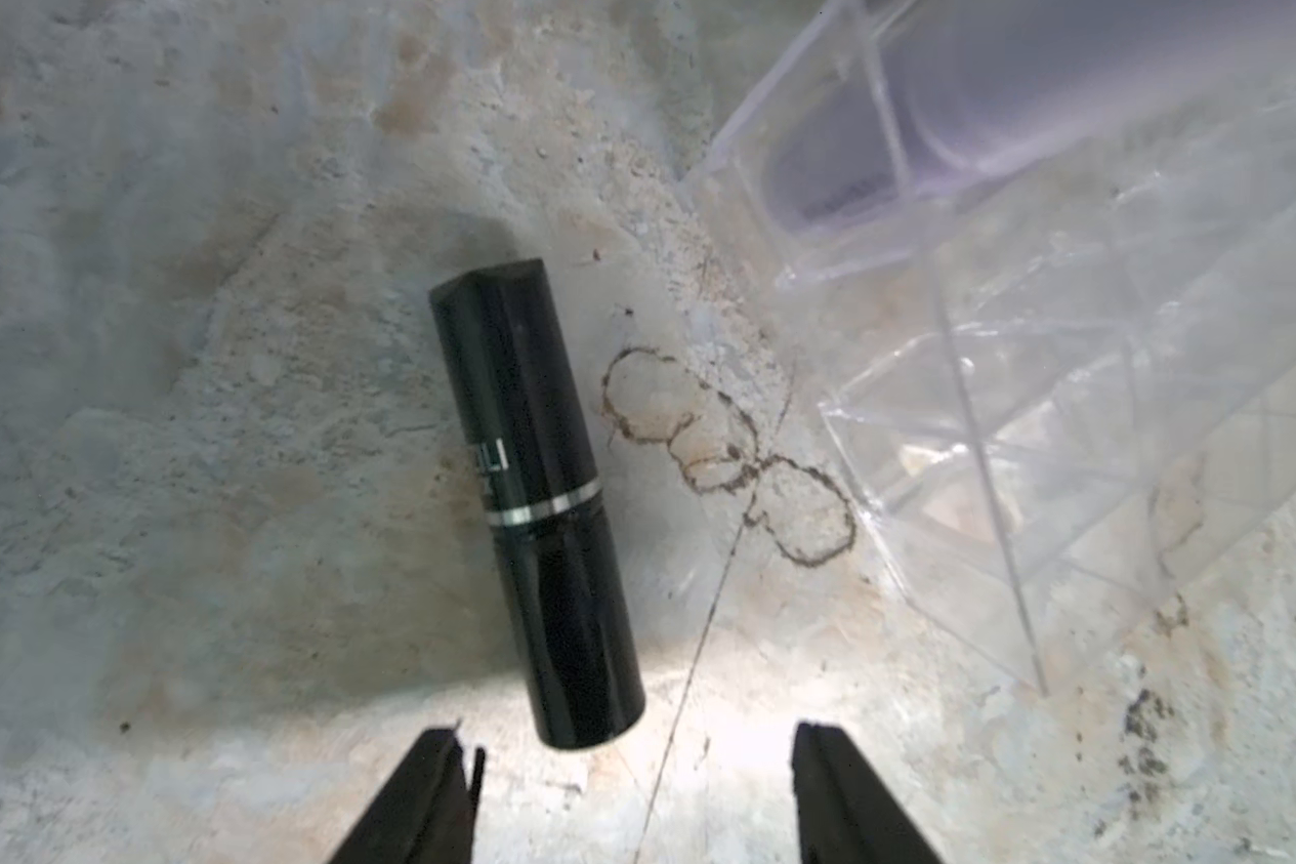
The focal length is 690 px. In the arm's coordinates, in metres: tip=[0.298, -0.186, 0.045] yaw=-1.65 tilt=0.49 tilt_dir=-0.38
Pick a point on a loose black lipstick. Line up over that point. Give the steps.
Loose black lipstick: pixel (533, 506)
Spot straight below the gripper: (612, 691)
Gap right in the image ~ -0.013 m
Gap up in the image ~ 0.030 m
Image right, in the arm's axes = (cos(yaw), sin(yaw)) = (cos(-1.65), sin(-1.65)) = (-0.079, -0.997)
Image up, in the arm's axes = (-sin(yaw), cos(yaw)) = (0.997, -0.079)
Move = gap right * image right + gap up * image up = -0.013 * (-0.079, -0.997) + 0.030 * (0.997, -0.079) = (0.031, 0.011) m
Target = tip + move = (0.298, -0.186) + (0.031, 0.011) = (0.329, -0.175) m
Length of the move = sqrt(0.031**2 + 0.011**2) = 0.033 m
Lined up before moving (within 0.02 m)? 0.033 >= 0.02, so no
